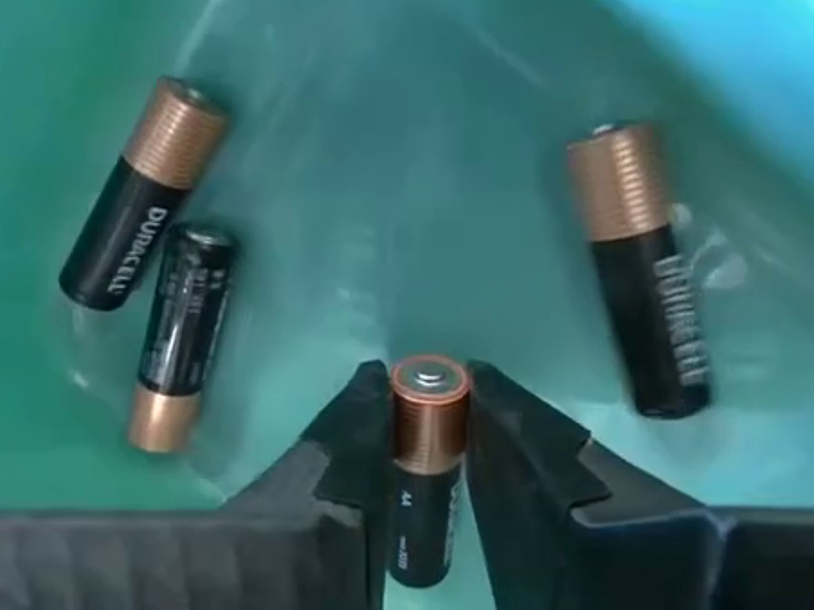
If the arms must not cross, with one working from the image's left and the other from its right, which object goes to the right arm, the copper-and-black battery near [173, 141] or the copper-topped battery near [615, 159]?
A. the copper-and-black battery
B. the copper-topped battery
B. the copper-topped battery
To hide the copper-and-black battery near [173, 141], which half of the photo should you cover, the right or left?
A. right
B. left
B. left
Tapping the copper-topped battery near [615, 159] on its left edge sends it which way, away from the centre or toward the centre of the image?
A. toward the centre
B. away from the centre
B. away from the centre
